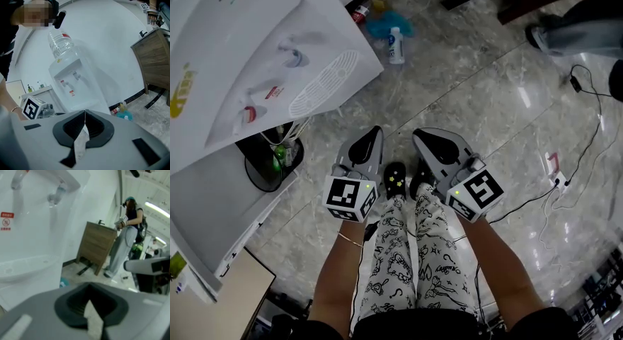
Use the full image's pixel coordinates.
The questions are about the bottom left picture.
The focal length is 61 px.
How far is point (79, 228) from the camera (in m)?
0.815
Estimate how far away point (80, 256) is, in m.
1.020
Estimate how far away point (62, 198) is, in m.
0.163
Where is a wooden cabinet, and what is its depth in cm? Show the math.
Position in the image: (96, 244)
Opposite edges: (80, 243), (108, 253)
Size in the image = √((108 − 80)² + (253 − 243)²) = 30 px
True size ≈ 45.1 cm
Distance = focal length × true size ÷ size in the image = 61 × 45.1 ÷ 30 = 91.7 cm
